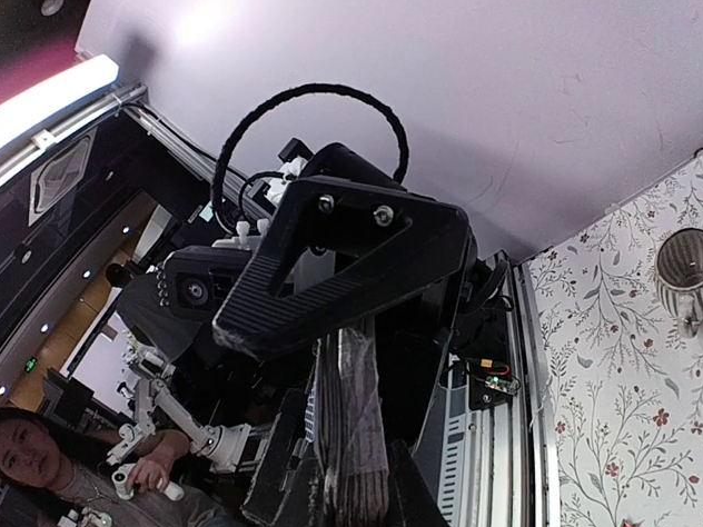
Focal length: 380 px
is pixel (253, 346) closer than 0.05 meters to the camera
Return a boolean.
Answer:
False
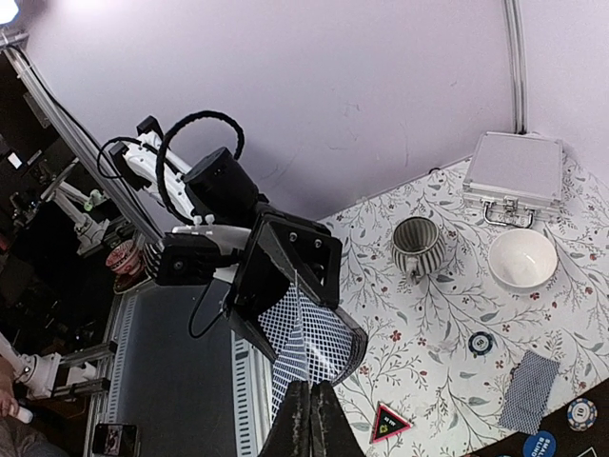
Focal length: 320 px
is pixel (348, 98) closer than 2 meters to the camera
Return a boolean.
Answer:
True
